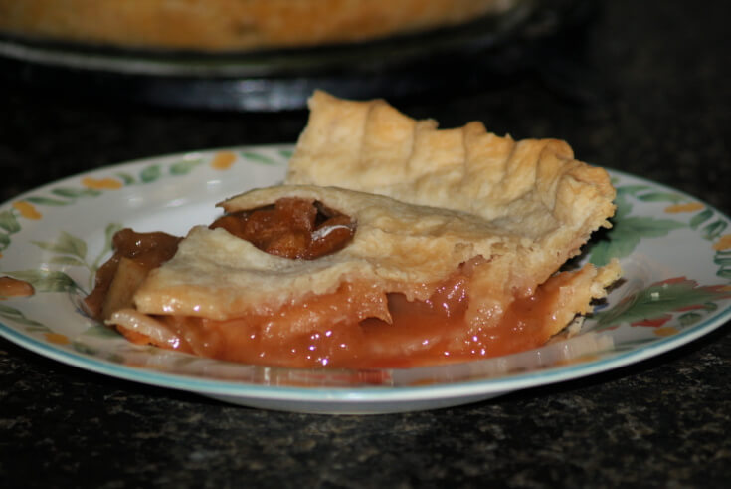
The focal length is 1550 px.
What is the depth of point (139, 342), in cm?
34.2
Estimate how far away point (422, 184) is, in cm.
41.3
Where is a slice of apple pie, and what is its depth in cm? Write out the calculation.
Pixel: (374, 251)
Edge pixels: (91, 295), (613, 211)
Apparent size = sqrt((613 - 91)^2 + (295 - 211)^2) = 529 px
True size: about 12.5 cm
Distance = focal length * true size / apparent size = 1550 * 12.5 / 529 = 36.6 cm
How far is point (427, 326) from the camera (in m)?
0.358
